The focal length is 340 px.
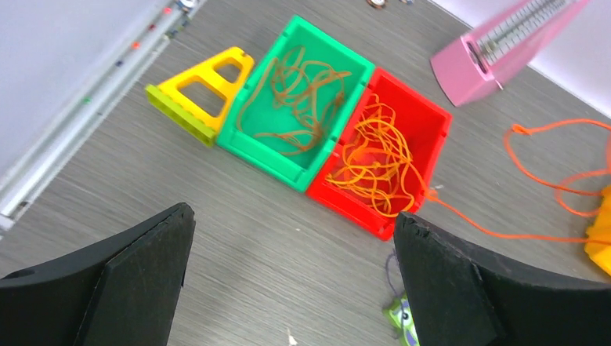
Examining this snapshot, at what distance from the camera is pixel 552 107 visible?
0.618 meters

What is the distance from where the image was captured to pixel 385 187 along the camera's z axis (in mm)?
462

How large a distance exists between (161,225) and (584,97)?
2.634 ft

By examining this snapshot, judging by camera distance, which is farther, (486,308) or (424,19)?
(424,19)

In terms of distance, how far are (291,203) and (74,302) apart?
0.362 meters

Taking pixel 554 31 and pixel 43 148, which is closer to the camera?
pixel 43 148

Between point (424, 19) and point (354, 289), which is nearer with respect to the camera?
point (354, 289)

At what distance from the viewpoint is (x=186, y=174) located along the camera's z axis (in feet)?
1.329

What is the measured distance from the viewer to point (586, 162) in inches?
23.50

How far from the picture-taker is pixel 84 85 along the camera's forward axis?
17.33 inches

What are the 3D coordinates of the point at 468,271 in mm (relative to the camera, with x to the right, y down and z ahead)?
(41, 25, 85)

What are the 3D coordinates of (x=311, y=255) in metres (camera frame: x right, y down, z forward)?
(0.007, 0.101, 0.416)

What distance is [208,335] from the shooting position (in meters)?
0.359

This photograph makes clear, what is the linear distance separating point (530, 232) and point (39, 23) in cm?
68.4

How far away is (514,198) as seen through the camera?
0.529 metres

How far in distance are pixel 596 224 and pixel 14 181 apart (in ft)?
2.643

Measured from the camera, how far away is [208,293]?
0.372m

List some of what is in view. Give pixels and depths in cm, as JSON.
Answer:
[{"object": "red bin", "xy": [430, 118], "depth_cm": 45.1}, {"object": "yellow triangular block", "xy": [195, 95], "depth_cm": 43.7}, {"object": "pink metronome", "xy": [508, 48], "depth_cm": 46.8}, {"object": "green bin", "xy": [281, 158], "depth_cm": 39.5}, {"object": "table", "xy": [563, 181], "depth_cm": 56.8}]
